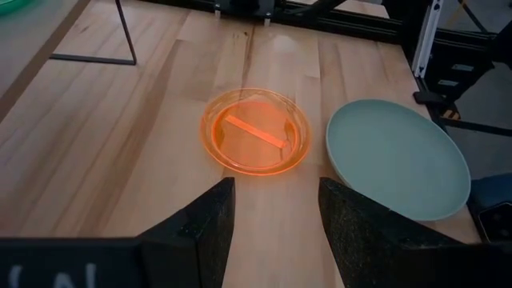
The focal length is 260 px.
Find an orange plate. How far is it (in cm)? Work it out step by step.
Location: (256, 131)
Endpoints: (200, 132), (310, 132)
Span in the image = 310 - 200 = 110 px
Actual span ~ 16.6 cm
Depth = focal length * actual span / span in the image = 260 * 16.6 / 110 = 39.2 cm
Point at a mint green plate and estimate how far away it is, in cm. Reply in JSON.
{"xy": [398, 156], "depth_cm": 39.0}
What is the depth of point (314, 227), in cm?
32.0
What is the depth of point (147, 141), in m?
0.36
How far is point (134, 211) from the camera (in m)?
0.30
